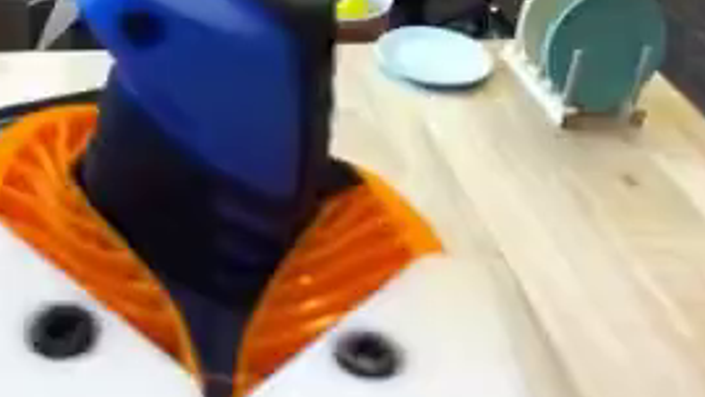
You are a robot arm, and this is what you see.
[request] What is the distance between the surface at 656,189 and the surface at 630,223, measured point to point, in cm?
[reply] 5.8 cm
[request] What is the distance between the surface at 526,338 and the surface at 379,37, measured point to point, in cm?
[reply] 38.8 cm
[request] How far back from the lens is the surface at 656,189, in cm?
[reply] 82.7 cm
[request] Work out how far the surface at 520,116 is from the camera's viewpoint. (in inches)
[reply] 35.2 in
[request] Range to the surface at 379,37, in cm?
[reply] 95.6 cm
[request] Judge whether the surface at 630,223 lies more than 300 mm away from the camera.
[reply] Yep
